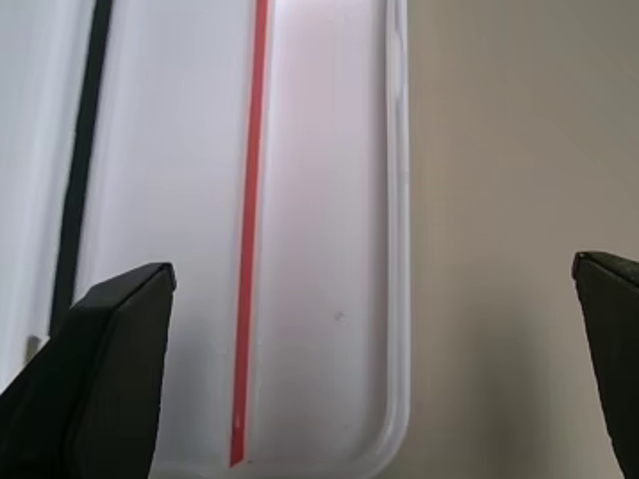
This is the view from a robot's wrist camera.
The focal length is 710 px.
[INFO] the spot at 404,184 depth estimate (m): 0.18
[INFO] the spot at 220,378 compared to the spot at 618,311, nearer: spot at 618,311
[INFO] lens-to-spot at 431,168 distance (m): 0.18
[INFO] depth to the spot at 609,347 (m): 0.11
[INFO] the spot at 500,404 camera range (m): 0.16
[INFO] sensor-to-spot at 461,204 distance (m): 0.18
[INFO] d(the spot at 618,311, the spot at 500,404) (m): 0.06
